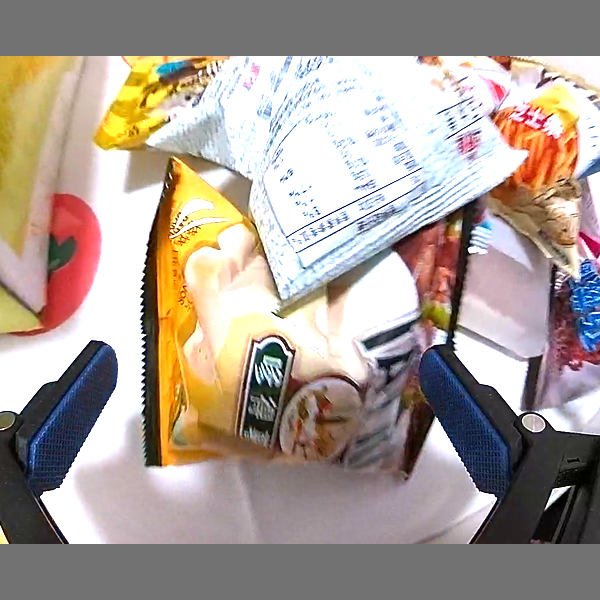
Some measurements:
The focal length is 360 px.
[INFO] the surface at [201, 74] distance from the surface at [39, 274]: 13.1 centimeters
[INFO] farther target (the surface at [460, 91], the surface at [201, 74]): the surface at [201, 74]
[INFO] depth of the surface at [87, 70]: 20.2 centimeters
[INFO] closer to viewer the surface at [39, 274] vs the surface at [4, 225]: the surface at [4, 225]
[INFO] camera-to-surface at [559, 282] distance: 16.2 centimeters
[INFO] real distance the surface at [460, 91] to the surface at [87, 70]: 26.8 centimeters
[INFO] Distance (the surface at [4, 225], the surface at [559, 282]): 26.5 centimeters
